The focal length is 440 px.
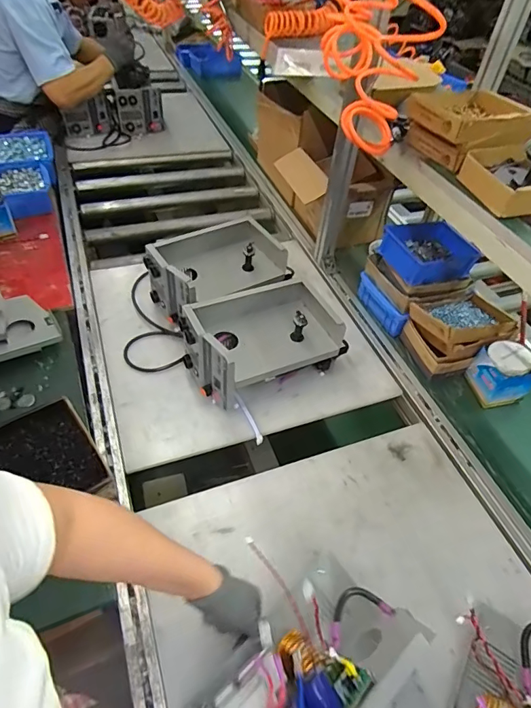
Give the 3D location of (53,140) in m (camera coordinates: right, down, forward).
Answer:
(-0.726, -0.728, 1.484)

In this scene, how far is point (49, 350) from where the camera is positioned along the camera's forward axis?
900 mm

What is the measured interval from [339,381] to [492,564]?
1.395 feet

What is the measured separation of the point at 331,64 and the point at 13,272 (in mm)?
867

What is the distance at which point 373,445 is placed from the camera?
87.2 centimetres

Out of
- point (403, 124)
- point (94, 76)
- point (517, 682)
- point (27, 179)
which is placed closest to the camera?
point (517, 682)

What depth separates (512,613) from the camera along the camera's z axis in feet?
2.248

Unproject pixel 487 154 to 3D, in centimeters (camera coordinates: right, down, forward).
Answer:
(38.5, -34.7, 76.0)

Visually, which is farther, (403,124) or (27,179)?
(27,179)

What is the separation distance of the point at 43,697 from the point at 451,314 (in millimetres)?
961

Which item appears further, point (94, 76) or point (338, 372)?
point (94, 76)

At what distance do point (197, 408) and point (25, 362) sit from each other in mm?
361

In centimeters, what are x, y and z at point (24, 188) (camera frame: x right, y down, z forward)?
(-67.8, -46.6, 122.4)

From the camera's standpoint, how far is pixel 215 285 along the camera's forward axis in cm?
104.6

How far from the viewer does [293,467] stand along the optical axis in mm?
822

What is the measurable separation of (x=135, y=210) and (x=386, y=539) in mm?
1170

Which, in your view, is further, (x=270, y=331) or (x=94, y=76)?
(x=94, y=76)

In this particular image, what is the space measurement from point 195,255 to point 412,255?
49.6cm

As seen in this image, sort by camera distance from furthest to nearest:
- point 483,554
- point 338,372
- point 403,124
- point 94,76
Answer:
point 94,76
point 338,372
point 403,124
point 483,554

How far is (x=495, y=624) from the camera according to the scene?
0.664m

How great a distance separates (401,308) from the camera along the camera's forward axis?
1001 mm

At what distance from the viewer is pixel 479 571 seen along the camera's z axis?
73.0 centimetres

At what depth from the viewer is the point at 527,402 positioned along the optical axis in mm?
966
